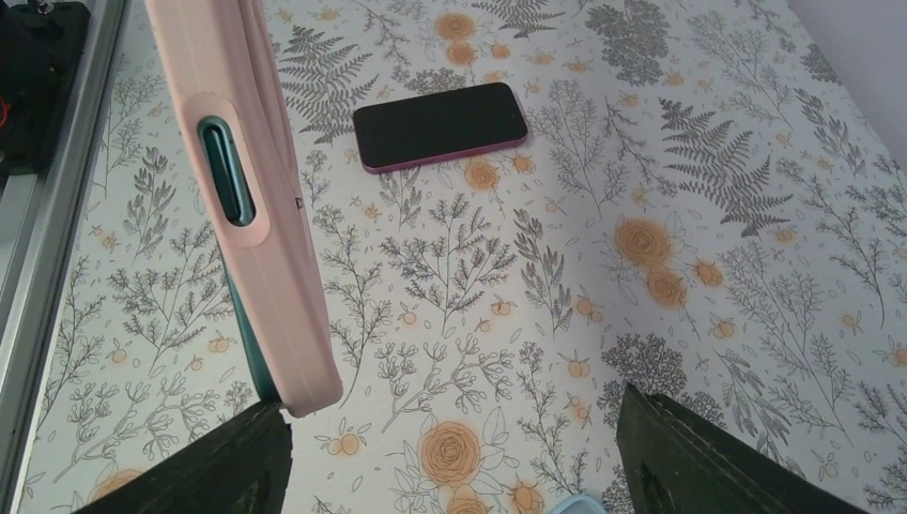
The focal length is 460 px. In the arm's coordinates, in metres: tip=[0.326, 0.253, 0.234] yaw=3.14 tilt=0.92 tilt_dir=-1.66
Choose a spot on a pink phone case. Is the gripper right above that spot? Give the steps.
Pink phone case: pixel (212, 38)
Spot straight below the gripper: (433, 473)
Offset right in the picture ≈ -0.046 m
Offset up in the picture ≈ 0.056 m
Picture right, in the arm's axes = (cos(yaw), sin(yaw)) = (cos(3.14), sin(3.14)) = (-1.000, 0.002)
Picture up, in the arm's axes = (-sin(yaw), cos(yaw)) = (-0.002, -1.000)
Move = offset right × picture right + offset up × picture up = -0.046 × (-1.000, 0.002) + 0.056 × (-0.002, -1.000) = (0.046, -0.056) m
New position = tip + move = (0.326, 0.253) + (0.046, -0.056) = (0.372, 0.197) m
Length of the move = √(0.046² + (-0.056)²) = 0.072 m
Lined up (within 0.02 m)? 0.072 ≥ 0.02, so no
